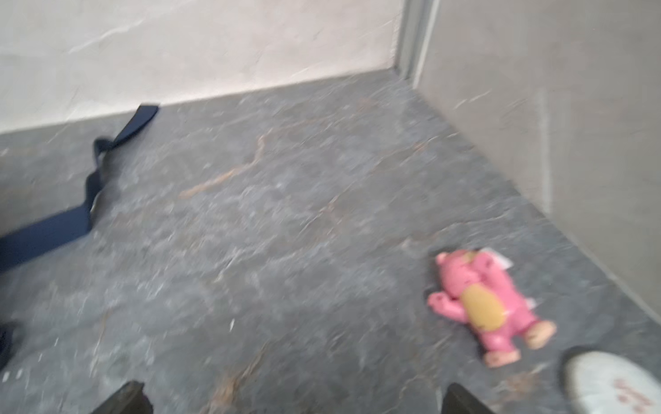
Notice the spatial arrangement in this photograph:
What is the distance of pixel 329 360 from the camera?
177 millimetres

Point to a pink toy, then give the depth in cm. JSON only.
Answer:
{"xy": [488, 304], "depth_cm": 17.7}

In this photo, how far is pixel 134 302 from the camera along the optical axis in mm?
193

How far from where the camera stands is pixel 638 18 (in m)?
0.247

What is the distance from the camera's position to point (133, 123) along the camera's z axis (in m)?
0.335

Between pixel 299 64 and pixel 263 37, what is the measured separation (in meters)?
0.058

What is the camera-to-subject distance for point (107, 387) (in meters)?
0.157

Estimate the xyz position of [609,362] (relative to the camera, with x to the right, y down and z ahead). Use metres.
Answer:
(0.150, 0.080, 0.179)

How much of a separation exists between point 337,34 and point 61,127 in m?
0.361

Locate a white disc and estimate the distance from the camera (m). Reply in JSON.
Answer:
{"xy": [622, 404], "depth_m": 0.165}

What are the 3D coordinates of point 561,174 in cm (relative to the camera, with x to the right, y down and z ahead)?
(21.1, -2.7, 30.8)

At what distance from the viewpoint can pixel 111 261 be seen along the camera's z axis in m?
0.213

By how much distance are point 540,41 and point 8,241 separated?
476mm

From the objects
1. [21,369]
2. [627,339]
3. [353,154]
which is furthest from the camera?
[353,154]

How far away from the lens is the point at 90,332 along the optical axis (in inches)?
6.95

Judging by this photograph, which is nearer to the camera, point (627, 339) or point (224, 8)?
point (627, 339)

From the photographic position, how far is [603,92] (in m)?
0.272

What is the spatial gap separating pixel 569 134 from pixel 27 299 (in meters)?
0.456

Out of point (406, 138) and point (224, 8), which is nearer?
point (406, 138)
